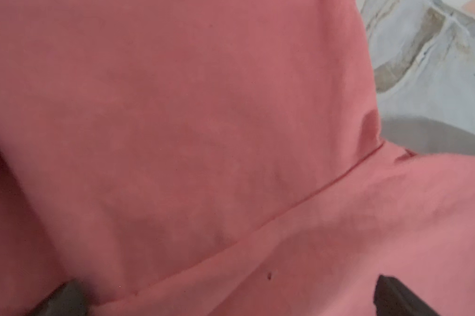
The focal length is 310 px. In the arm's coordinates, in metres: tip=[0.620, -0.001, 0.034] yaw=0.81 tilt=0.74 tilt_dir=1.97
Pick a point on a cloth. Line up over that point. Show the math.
Cloth: pixel (97, 76)
Spot straight below the gripper: (213, 291)
Gap right in the picture ≈ -0.040 m
Gap up in the picture ≈ 0.065 m
Picture right, in the arm's axes = (cos(yaw), sin(yaw)) = (cos(0.81), sin(0.81)) = (0.689, 0.724)
Picture up, in the arm's axes = (-sin(yaw), cos(yaw)) = (-0.724, 0.689)
Move = gap right × picture right + gap up × picture up = -0.040 × (0.689, 0.724) + 0.065 × (-0.724, 0.689) = (-0.075, 0.016) m
New position = tip + move = (0.620, -0.001) + (-0.075, 0.016) = (0.545, 0.015) m
Distance to move = √((-0.075)² + 0.016²) = 0.077 m
Lined up before the move (within 0.02 m)? 0.077 ≥ 0.02, so no
